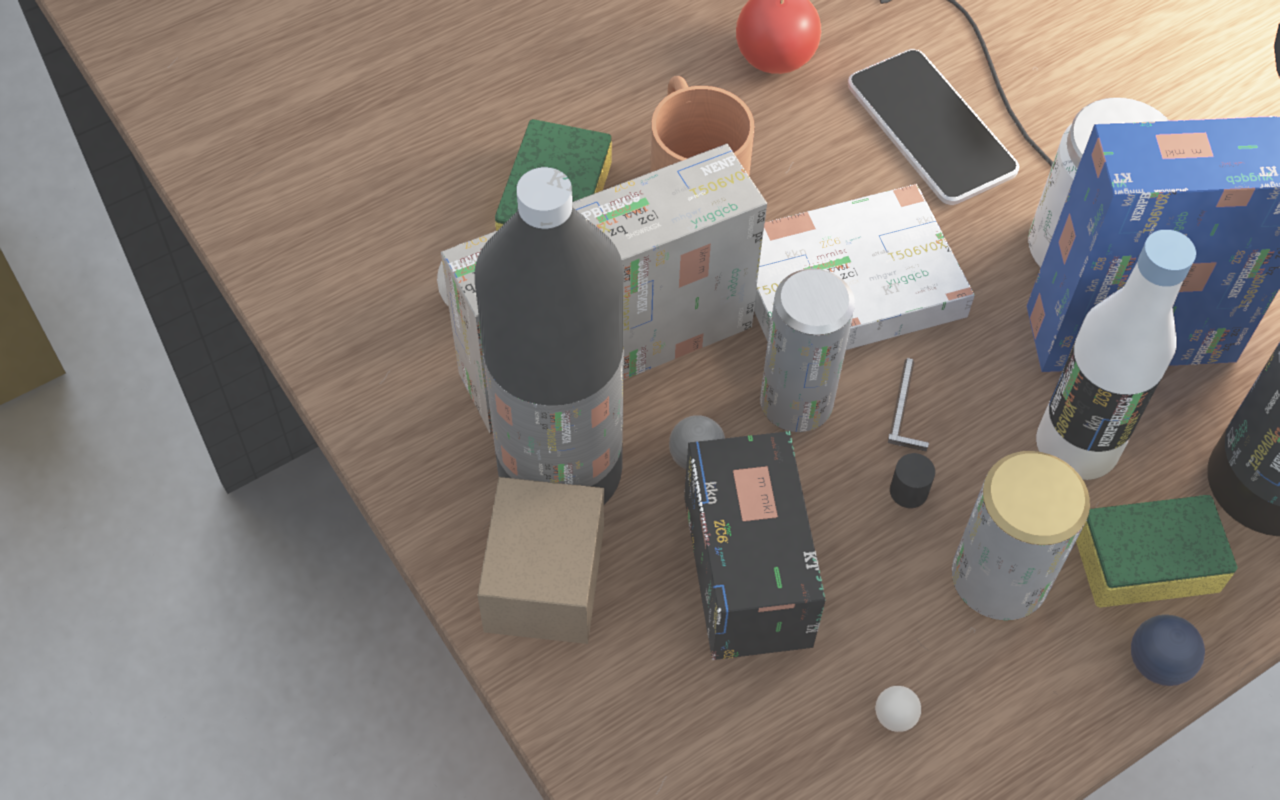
measured depth of the can at (806, 349)	109.4 cm
depth of the hex key at (901, 411)	119.3 cm
Euclidean distance the can at (806, 349) to the bottle at (1117, 361)	19.8 cm
